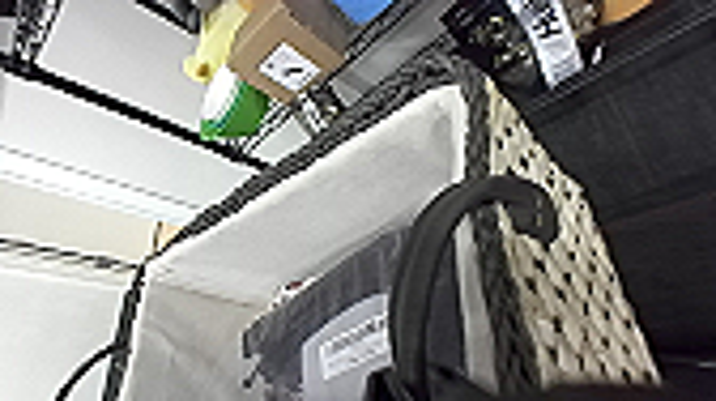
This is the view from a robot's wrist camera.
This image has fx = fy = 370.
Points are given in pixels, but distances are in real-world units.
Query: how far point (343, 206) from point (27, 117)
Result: 874 mm.
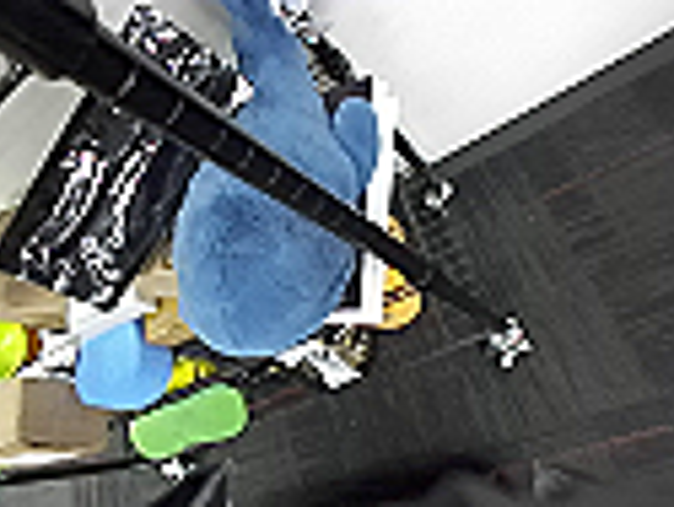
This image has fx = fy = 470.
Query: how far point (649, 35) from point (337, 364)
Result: 917 mm.
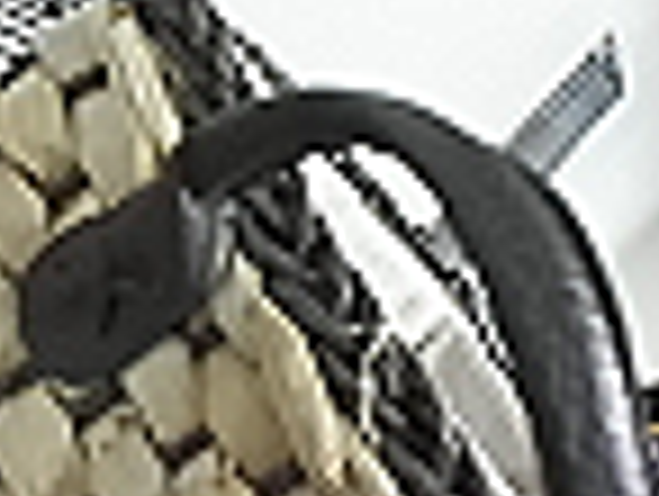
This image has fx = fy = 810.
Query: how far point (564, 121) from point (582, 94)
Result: 75 mm.
